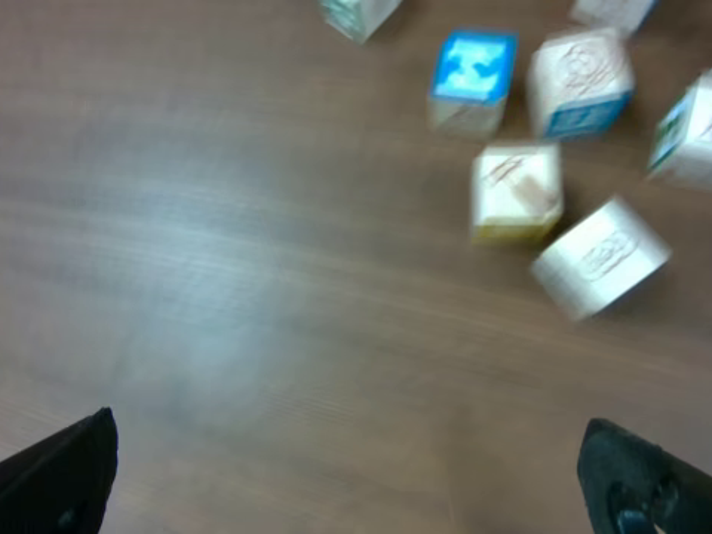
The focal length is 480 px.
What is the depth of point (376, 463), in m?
0.210
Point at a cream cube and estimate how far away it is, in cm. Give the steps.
Location: (611, 251)
Opposite edges: (574, 228), (625, 292)
Span in the image = sqrt((625 - 574)^2 + (292 - 228)^2) = 82 px
Physical span ≈ 3.0 cm
Distance = focal length * physical span / span in the image = 480 * 3.0 / 82 = 17.6 cm
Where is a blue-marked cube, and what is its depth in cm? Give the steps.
Location: (476, 58)
Opposite edges: (461, 134), (481, 33)
Span in the image = sqrt((481 - 461)^2 + (134 - 33)^2) = 103 px
Physical span ≈ 4.5 cm
Distance = focal length * physical span / span in the image = 480 * 4.5 / 103 = 21.0 cm
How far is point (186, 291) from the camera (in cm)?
24.4
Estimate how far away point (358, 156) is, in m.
0.242
